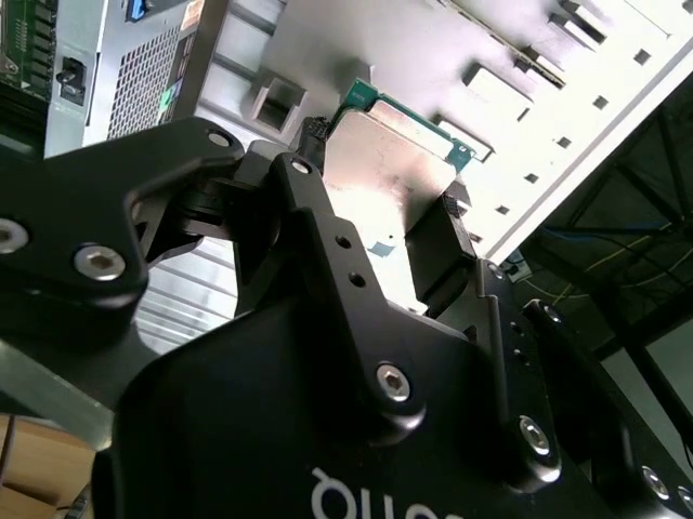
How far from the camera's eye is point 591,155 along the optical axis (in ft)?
1.24

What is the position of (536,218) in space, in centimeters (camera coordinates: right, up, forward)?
(18.9, 3.8, 42.0)

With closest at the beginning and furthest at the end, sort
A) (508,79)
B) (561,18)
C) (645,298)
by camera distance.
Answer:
(561,18), (508,79), (645,298)

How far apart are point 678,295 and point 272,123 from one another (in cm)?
178.2

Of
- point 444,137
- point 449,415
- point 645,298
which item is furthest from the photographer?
point 645,298

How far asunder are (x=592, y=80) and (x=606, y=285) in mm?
1422

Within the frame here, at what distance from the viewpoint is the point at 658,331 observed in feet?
4.02

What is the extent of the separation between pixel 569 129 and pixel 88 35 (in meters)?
0.35

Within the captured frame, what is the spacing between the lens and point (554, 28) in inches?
12.27

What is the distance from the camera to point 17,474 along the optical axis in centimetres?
107.1

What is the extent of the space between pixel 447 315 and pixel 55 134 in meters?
0.20

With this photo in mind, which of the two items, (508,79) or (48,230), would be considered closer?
(48,230)

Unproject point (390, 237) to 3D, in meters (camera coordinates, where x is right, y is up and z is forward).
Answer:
(0.018, 0.008, 0.163)

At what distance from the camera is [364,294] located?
0.08 meters

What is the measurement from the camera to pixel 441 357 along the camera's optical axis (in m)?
0.09

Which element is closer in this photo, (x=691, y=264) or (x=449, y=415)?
(x=449, y=415)

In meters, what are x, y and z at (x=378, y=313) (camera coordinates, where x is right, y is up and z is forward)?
(0.006, -0.010, 0.079)

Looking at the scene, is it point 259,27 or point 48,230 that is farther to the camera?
point 259,27

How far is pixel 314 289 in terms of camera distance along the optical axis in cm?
8.3

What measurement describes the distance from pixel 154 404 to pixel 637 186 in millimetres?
1415

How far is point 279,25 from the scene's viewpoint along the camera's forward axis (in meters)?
0.32

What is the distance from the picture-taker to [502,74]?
0.33m
